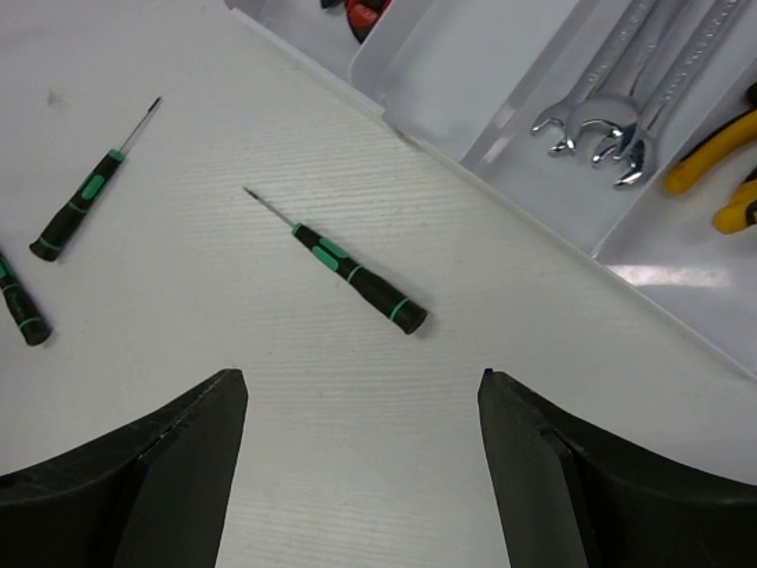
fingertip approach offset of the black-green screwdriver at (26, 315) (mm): 174
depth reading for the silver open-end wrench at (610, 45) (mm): 275
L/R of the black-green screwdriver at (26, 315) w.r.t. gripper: left
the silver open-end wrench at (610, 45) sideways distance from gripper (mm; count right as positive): 127
